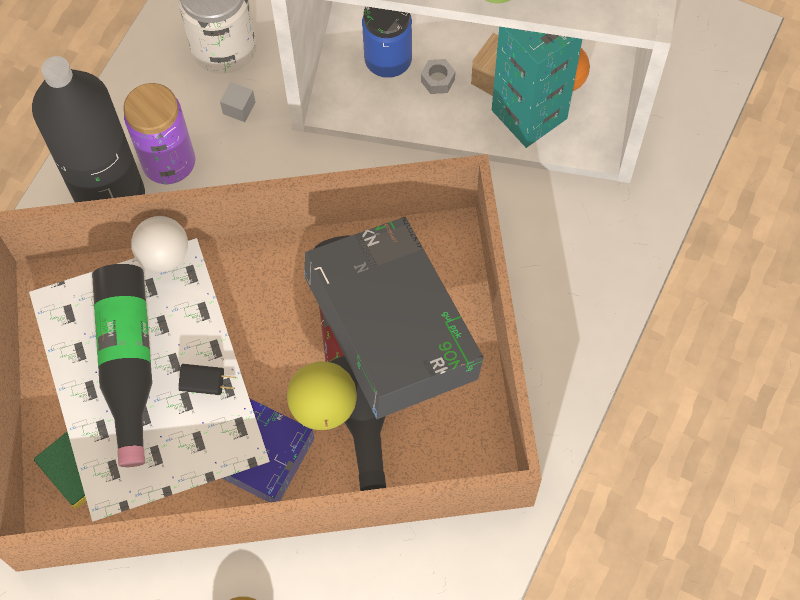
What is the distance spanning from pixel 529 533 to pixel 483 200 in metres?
0.393

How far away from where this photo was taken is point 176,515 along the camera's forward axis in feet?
5.298

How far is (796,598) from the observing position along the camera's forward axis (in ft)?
7.625

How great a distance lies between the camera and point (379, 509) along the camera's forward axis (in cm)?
165.9

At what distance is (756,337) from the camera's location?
8.158 feet

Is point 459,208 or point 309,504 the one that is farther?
point 459,208

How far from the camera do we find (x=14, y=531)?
1.679 metres

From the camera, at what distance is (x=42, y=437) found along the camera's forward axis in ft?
5.812

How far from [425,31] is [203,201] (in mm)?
402

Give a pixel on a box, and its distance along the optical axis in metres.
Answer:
(533, 81), 1.744 metres

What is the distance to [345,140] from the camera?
6.296 ft

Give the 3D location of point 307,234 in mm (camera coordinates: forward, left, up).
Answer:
(1867, 115, 82)

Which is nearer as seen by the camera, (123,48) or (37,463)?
(37,463)

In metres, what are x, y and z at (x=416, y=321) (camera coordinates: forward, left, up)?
(1.672, -0.018, -0.024)

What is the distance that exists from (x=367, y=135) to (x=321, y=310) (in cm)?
26.2

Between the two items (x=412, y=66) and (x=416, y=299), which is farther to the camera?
(x=412, y=66)

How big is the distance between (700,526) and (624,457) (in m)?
0.161

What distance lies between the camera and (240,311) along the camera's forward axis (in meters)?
1.829
